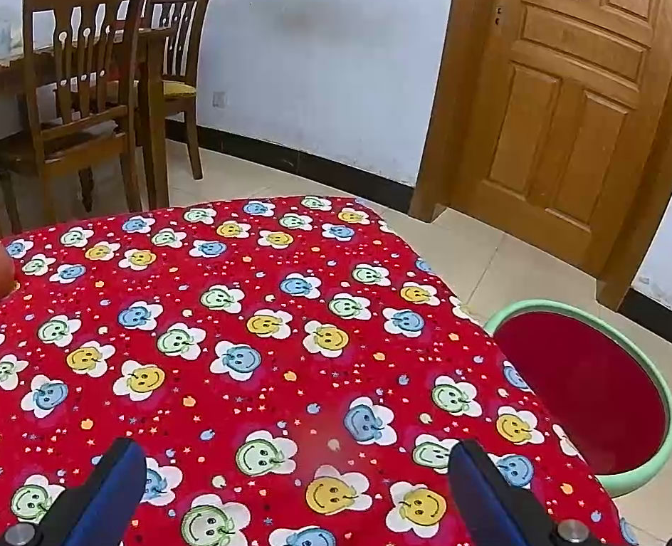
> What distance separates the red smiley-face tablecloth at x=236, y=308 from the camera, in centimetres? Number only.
35.7
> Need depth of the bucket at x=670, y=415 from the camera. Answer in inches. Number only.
13.4
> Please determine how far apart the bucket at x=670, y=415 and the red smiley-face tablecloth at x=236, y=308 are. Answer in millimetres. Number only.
448
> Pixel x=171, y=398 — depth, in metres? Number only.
0.269
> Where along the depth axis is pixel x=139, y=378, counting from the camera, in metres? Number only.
0.281
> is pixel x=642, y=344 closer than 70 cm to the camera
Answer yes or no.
No
